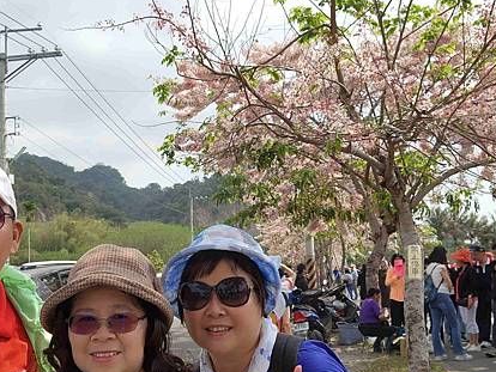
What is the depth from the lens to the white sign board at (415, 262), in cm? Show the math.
Edge pixels: (414, 244), (415, 279)
True size parallel to the image plane ≈ 37.9 cm
Size in the image = √((415 - 414)² + (279 - 244)²) = 35 px
Focal length ≈ 620 px
Depth = focal length × true size / size in the image = 620 × 37.9 / 35 = 671.4 cm
